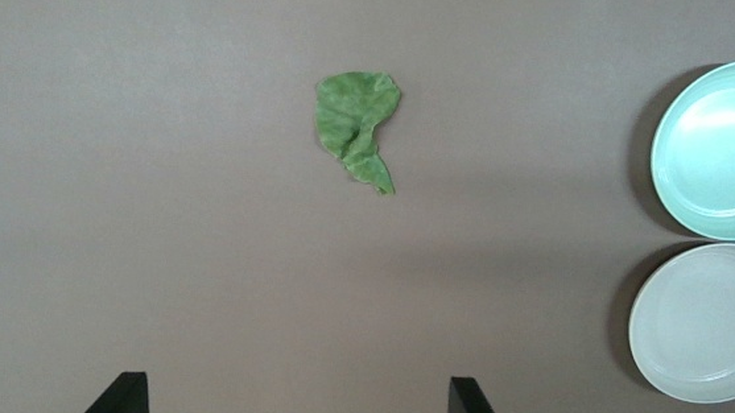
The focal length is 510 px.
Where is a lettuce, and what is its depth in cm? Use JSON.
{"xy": [358, 128], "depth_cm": 57.8}
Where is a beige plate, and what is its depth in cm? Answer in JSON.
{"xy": [697, 322], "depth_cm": 60.7}
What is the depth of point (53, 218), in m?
0.612
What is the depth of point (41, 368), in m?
0.647
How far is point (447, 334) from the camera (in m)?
0.627
